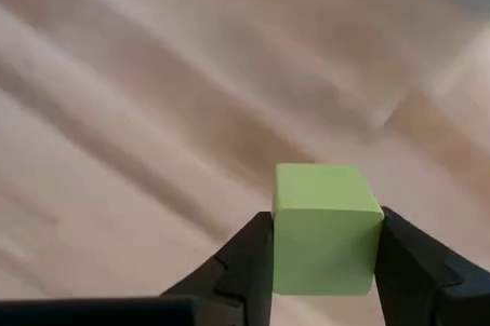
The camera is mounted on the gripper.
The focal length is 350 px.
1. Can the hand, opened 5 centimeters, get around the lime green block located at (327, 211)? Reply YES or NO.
YES
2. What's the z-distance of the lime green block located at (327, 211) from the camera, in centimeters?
9.2
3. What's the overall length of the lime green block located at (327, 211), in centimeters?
4.3
